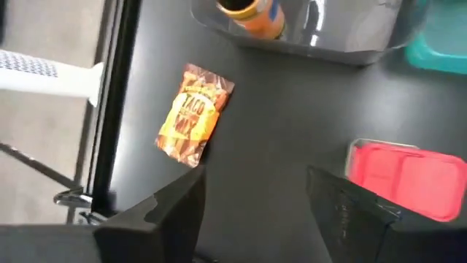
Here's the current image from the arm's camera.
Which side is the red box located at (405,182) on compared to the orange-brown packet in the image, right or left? Right
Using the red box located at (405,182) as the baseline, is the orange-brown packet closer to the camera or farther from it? Farther
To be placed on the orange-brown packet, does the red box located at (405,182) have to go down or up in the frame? Up
